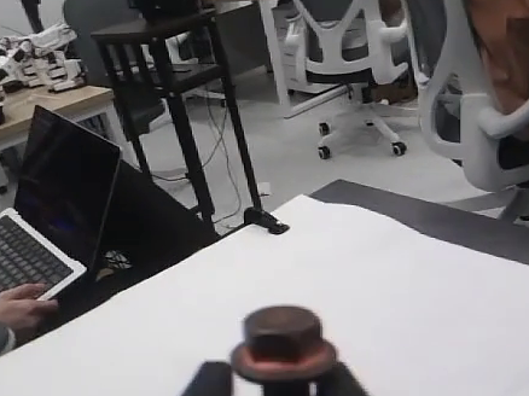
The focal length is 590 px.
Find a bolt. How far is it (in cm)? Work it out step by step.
Position in the image: (285, 343)
Edges: (243, 333), (321, 333)
Apparent size = 321 - 243 = 78 px
Real size ~ 1.5 cm
Distance = focal length * real size / apparent size = 590 * 1.5 / 78 = 11.3 cm
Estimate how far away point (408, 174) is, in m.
2.583
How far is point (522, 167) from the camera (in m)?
1.600
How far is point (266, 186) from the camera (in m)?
2.802
